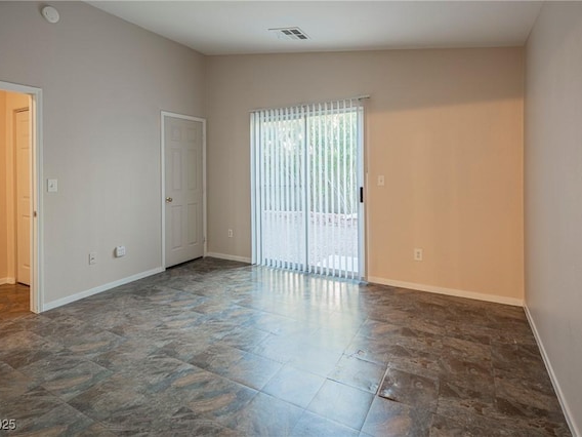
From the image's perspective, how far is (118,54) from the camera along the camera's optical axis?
13.1 feet

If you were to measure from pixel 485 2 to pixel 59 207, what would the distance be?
13.3 feet

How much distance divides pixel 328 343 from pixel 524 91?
2.92 meters

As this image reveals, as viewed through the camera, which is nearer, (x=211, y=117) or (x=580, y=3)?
(x=580, y=3)

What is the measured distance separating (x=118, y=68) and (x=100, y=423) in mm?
3600

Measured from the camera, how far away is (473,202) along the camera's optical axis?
3.73 metres

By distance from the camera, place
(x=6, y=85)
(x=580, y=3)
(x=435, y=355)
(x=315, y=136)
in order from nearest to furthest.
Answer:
(x=580, y=3)
(x=435, y=355)
(x=6, y=85)
(x=315, y=136)

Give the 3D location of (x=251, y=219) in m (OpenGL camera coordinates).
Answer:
(-0.56, -0.01, -5.15)

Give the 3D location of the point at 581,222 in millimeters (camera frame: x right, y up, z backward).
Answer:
(1344, -17, -1701)

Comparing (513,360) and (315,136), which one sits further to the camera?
(315,136)

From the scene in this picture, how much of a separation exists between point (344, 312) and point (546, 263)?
1625 mm

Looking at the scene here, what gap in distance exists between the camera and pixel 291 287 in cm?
412

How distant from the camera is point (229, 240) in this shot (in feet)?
17.8

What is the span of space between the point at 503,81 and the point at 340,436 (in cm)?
346

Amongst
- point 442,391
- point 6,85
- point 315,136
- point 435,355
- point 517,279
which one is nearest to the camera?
point 442,391

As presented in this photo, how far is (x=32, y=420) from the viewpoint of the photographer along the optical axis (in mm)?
1864

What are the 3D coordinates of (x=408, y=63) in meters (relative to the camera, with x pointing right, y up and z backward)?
(1.27, 1.68, -3.95)

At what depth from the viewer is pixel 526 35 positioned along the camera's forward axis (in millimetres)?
3217

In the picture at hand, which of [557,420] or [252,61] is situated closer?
[557,420]

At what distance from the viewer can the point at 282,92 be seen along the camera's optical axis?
15.7 ft

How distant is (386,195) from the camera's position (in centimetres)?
414

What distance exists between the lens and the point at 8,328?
9.75ft

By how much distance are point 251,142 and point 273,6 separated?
206 cm
